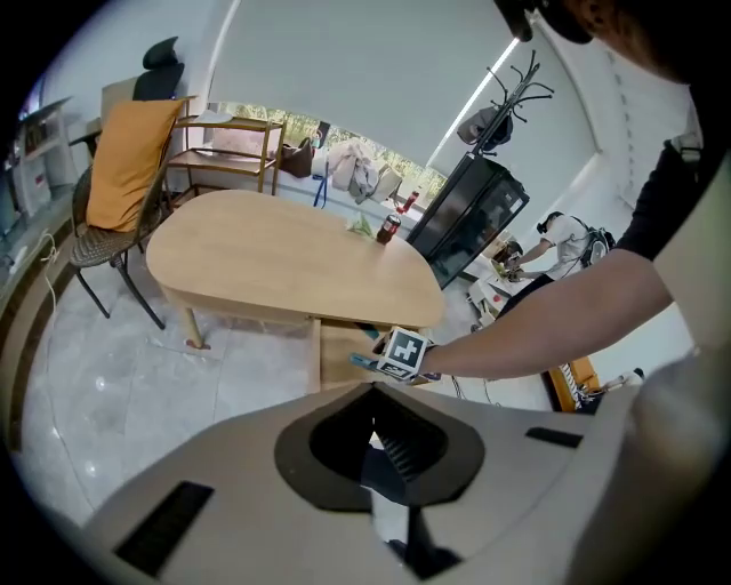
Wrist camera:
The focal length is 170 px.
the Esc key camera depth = Can't see any Esc key
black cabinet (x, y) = column 468, row 218
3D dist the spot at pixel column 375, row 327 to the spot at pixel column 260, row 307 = 351 mm
